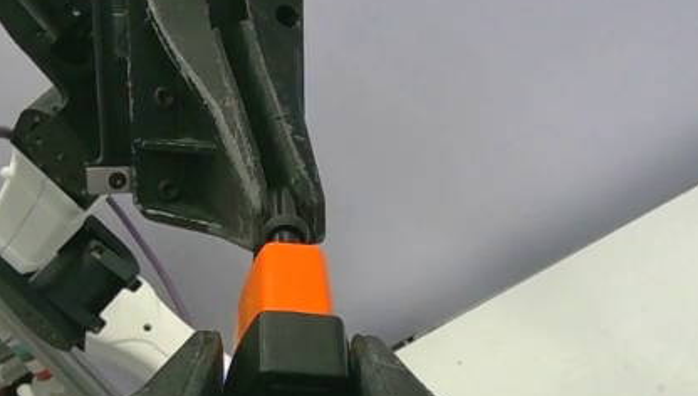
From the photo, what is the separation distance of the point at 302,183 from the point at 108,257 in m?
0.429

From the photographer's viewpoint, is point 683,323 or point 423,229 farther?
point 423,229

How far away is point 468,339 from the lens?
0.807 metres

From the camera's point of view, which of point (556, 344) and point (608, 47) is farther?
point (608, 47)

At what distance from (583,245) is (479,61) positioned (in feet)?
0.903

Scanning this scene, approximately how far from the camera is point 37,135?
1.204 ft

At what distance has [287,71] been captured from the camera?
21.3 cm

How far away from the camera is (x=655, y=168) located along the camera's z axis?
873 millimetres

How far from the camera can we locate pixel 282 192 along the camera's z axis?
183 millimetres

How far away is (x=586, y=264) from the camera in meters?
0.817

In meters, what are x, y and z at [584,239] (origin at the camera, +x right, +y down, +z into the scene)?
(0.281, 0.051, 0.893)

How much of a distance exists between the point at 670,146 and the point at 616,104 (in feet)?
0.304

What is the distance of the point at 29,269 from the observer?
0.533 meters

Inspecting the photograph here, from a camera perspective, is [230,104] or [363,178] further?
[363,178]

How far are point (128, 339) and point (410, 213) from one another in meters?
0.377

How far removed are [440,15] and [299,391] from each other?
26.58 inches

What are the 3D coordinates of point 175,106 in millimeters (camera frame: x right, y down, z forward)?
(-56, -29, 232)

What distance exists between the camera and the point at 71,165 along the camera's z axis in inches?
14.45

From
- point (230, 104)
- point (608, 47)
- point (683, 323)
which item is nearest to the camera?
point (230, 104)

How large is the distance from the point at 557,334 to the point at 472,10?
1.110ft

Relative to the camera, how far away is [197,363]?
0.118 meters

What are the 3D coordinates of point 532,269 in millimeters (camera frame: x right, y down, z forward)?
(222, 88, 897)

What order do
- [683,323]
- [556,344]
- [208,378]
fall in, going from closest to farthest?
[208,378]
[683,323]
[556,344]
